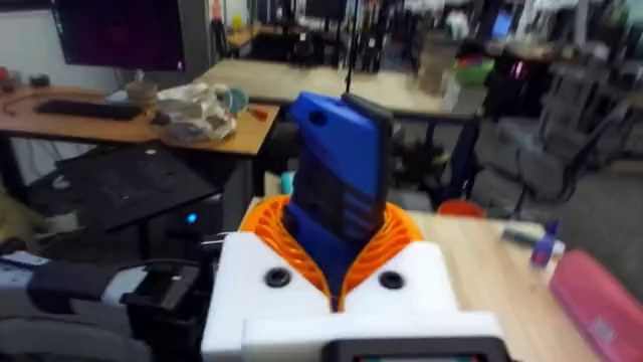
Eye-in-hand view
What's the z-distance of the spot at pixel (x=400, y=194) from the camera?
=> approximately 1194 mm
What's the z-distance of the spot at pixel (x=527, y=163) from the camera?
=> approximately 1816 mm
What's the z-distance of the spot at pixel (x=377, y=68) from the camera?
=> approximately 2607 mm
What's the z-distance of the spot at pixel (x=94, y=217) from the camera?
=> approximately 772 mm
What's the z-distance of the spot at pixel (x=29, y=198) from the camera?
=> approximately 2113 mm
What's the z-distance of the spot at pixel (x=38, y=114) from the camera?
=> approximately 1515 mm
